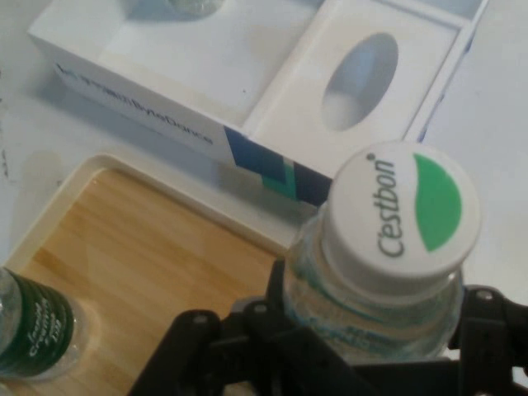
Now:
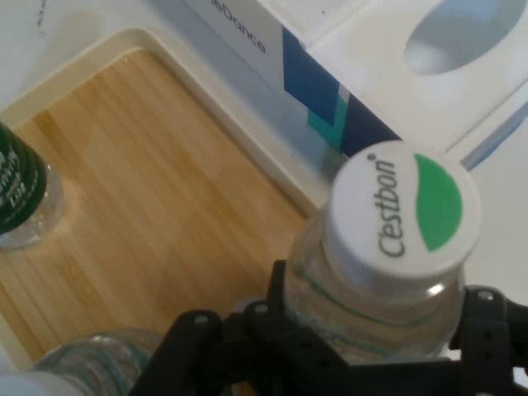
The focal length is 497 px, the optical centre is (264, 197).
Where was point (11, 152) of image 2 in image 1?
[43, 299]
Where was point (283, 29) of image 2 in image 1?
[224, 127]
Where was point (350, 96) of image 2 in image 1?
[294, 163]
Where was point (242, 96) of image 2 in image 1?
[202, 179]
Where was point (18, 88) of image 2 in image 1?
[8, 236]
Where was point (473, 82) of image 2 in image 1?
[379, 125]
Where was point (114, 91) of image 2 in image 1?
[94, 211]
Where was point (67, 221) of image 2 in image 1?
[94, 335]
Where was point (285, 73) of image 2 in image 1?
[233, 154]
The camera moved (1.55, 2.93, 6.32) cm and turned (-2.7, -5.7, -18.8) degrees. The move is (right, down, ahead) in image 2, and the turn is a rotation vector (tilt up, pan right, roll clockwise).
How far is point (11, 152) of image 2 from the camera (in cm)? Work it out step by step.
In image 1: (43, 299)
Lens distortion: small
Corrected for the turn = (43, 299) rotated by (2.7, 5.7, 18.8) degrees = (84, 206)
Parallax in x = 84 - 11 = 73 px
Pixels from centre = 84 - 264 = -180 px
Depth = (focal length * move right - pixels from centre * move ahead) / parallax = (497 * 1.55 - (-180) * 6.32) / 73 = (770.35 - (-1137.6)) / 73 = 1907.95 / 73 = 26.1 cm
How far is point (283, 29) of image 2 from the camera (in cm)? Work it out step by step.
In image 1: (224, 127)
Lens distortion: small
Corrected for the turn = (224, 127) rotated by (2.7, 5.7, 18.8) degrees = (301, 102)
Parallax in y = 102 - 29 = 73 px
Pixels from centre = 102 - 197 = -95 px
Depth = (focal length * move down - pixels from centre * move ahead) / parallax = (497 * 2.93 - (-95) * 6.32) / 73 = (1456.21 - (-600.4)) / 73 = 2056.61 / 73 = 28.2 cm
